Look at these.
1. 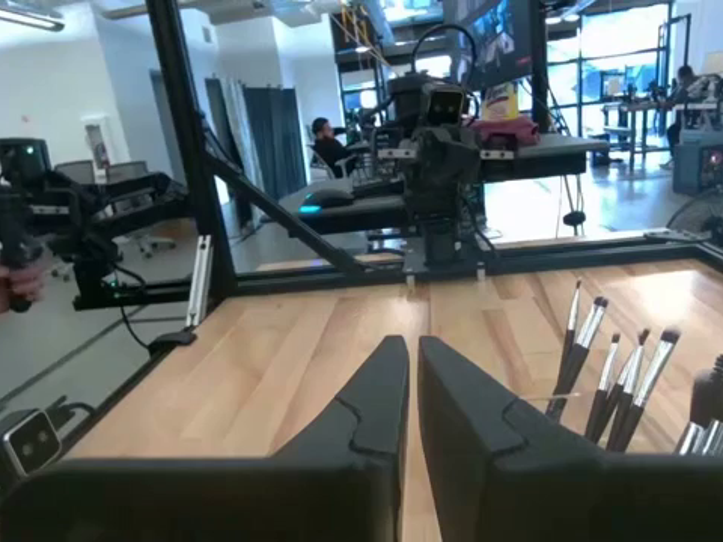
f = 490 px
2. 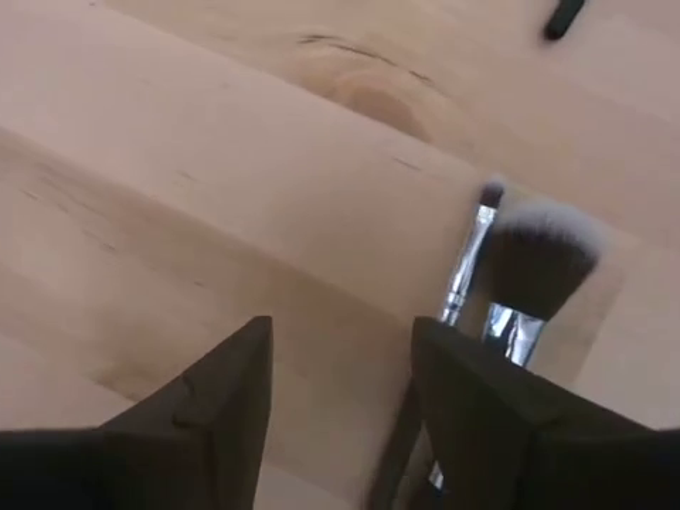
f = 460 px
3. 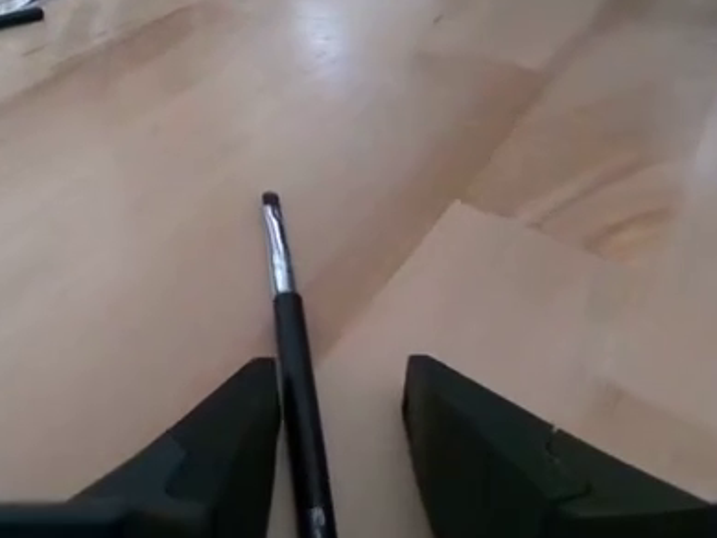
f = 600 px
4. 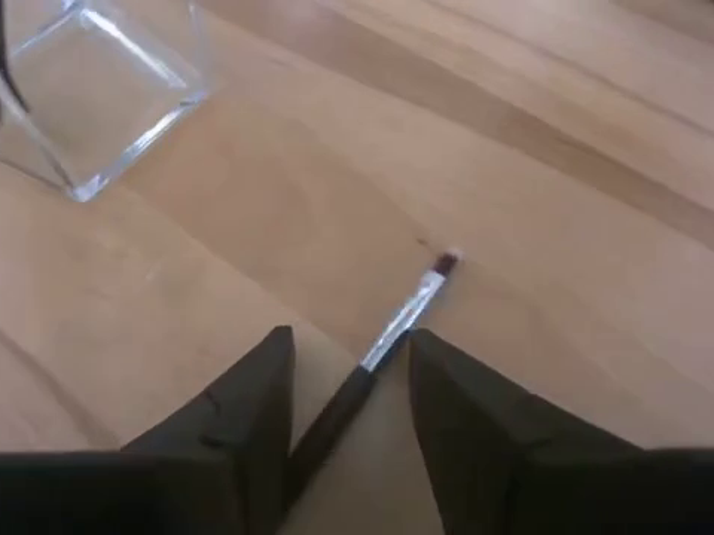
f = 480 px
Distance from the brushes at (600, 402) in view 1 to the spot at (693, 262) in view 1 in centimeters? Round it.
52 centimeters

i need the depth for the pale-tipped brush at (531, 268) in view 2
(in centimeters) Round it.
11 centimeters

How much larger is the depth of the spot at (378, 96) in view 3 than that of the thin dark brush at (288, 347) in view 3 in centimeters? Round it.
6 centimeters

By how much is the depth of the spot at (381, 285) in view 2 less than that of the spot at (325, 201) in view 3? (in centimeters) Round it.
2 centimeters

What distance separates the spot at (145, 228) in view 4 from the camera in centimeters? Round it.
12 centimeters

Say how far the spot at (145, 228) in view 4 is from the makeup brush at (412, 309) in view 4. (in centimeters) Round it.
7 centimeters

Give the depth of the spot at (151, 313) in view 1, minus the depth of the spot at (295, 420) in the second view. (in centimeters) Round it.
73 centimeters

